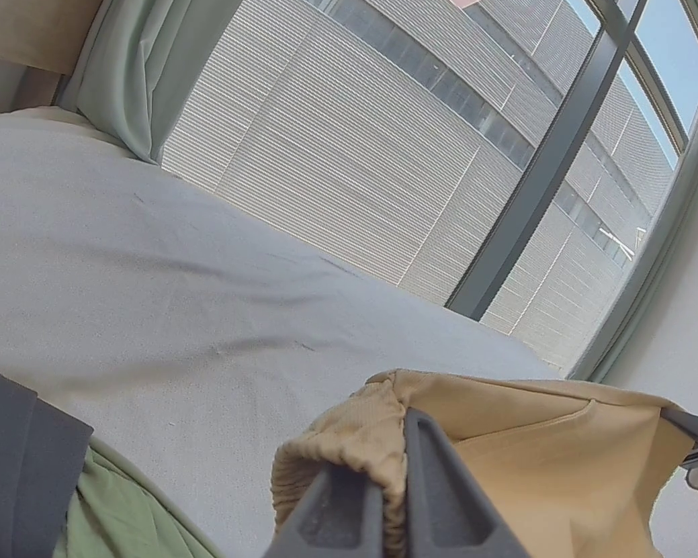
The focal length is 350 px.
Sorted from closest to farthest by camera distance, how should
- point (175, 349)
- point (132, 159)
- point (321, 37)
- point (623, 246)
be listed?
point (175, 349) → point (132, 159) → point (321, 37) → point (623, 246)

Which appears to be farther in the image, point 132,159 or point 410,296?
point 410,296

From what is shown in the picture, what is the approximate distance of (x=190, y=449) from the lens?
23.2cm

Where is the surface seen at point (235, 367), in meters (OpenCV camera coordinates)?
(-0.115, 0.091, 0.346)

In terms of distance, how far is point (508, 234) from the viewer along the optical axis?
136.3 cm

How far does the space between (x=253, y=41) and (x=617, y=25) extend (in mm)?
1662

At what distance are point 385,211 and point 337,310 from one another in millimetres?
667

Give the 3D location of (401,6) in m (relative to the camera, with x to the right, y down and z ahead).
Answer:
(0.161, -0.921, 0.952)

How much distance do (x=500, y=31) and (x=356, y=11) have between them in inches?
23.88

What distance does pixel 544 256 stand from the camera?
1.482 m

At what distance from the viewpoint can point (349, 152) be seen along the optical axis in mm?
1114

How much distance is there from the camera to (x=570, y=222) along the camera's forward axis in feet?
4.775

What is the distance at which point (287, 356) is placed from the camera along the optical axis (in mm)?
426

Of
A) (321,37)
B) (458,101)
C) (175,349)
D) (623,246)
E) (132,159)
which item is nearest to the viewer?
(175,349)

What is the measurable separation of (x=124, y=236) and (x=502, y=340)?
4.163 ft

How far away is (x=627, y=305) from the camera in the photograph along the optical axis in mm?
1605

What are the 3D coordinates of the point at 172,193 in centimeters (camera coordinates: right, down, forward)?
(-39.5, -18.0, 72.1)

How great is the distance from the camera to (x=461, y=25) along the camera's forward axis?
1030mm

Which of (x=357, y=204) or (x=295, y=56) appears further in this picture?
(x=357, y=204)

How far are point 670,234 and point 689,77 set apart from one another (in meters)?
1.083

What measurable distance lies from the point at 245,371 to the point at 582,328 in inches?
80.48

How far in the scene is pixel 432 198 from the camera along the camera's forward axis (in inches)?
50.67
